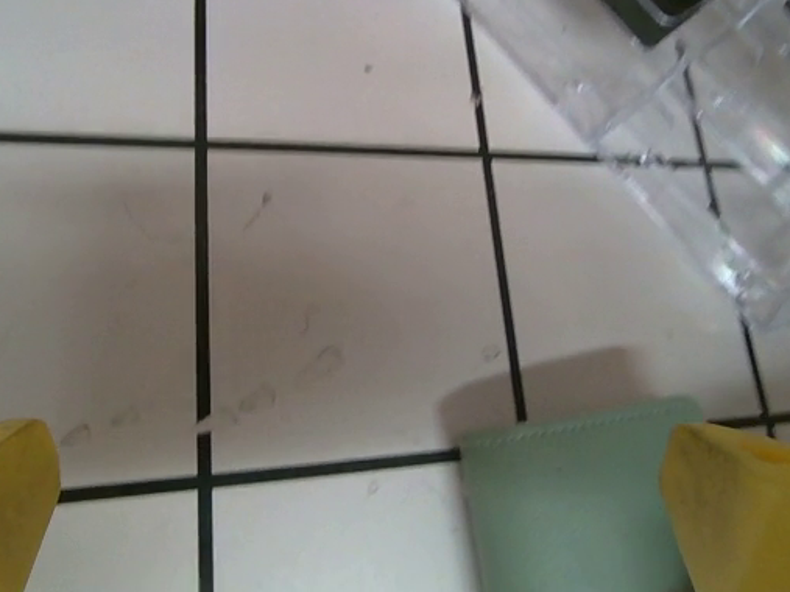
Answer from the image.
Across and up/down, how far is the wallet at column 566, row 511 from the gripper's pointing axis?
0.058 m right and 0.075 m down.
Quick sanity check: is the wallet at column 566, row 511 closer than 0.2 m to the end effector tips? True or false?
True.
